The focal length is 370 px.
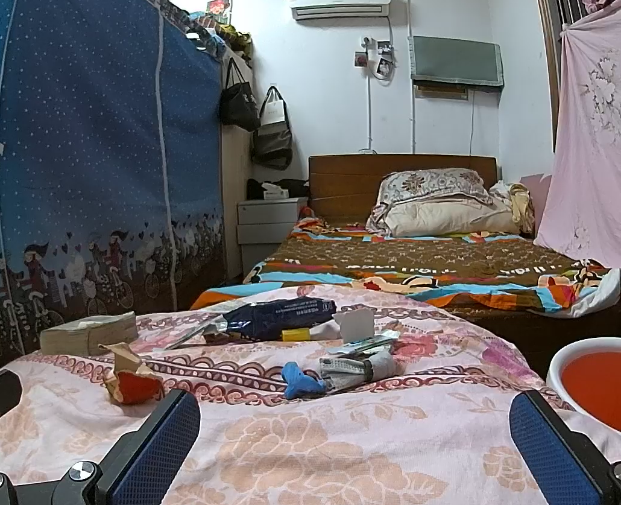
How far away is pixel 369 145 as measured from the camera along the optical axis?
2.755 m

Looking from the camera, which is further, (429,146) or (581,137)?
(429,146)

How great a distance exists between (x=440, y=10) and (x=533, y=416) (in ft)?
10.887

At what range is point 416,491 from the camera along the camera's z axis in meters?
0.144

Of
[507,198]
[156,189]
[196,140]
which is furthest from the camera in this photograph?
[507,198]

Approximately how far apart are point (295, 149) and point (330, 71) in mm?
700

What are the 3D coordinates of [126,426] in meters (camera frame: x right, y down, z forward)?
(-0.148, 0.130, 0.241)

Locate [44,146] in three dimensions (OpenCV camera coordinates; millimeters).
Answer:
(-714, -296, 775)

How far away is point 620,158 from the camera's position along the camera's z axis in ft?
3.644

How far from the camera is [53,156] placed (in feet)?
2.658

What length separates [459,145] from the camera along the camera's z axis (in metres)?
2.642

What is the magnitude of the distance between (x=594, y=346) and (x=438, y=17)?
3031mm

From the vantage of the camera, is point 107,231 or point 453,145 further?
point 453,145

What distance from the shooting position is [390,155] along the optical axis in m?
2.665

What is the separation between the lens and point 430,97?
2624mm

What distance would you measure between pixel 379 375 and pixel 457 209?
81.09 inches

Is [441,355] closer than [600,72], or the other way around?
[441,355]

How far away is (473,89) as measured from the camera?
8.364 feet

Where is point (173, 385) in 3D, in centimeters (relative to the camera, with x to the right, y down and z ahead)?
(-12.5, 11.5, 30.2)

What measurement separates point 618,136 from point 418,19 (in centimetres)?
203.8

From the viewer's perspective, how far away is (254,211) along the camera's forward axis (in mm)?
2468

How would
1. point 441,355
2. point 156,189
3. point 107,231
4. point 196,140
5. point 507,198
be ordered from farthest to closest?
1. point 507,198
2. point 196,140
3. point 156,189
4. point 107,231
5. point 441,355

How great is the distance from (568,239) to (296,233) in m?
1.510
